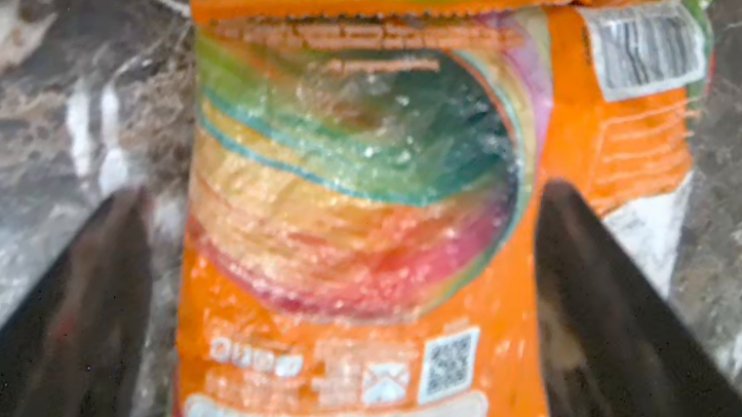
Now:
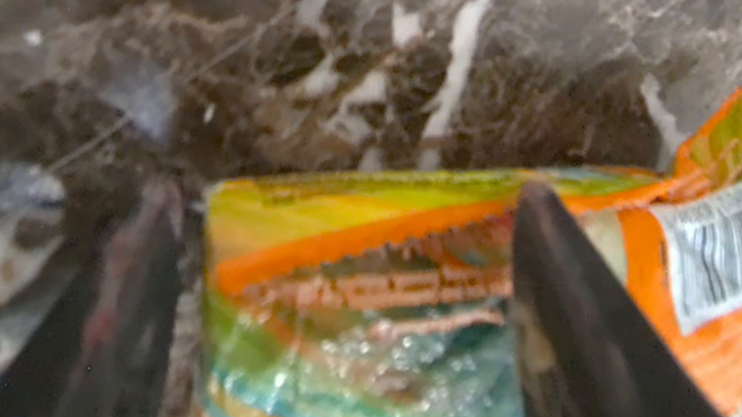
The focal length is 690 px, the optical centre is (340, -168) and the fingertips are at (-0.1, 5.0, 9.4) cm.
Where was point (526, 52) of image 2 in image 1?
out of view
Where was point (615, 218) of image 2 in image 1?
[539, 12]
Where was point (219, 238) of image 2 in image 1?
out of view
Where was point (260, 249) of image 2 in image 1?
out of view
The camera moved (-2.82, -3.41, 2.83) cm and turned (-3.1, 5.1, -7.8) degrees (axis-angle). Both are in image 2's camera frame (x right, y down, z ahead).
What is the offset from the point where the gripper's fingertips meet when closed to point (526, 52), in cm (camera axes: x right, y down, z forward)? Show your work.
In image 1: out of view, so can't triangulate
Depth ≈ 12.7 cm
Right of the camera ≈ 3.4 cm
Down from the camera ≈ 3.8 cm
Offset = (right, down, depth) − fingertips = (3.4, 3.8, 12.7) − (-0.1, 5.0, 9.4) = (3.5, -1.2, 3.3) cm
Between the fingers? no
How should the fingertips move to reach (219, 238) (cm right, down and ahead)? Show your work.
In image 1: out of view, so can't triangulate
Depth ≈ 8.8 cm
Right of the camera ≈ -1.6 cm
Down from the camera ≈ 4.9 cm
Offset = (right, down, depth) − fingertips = (-1.6, 4.9, 8.8) − (-0.1, 5.0, 9.4) = (-1.5, -0.1, -0.6) cm
Between the fingers? yes
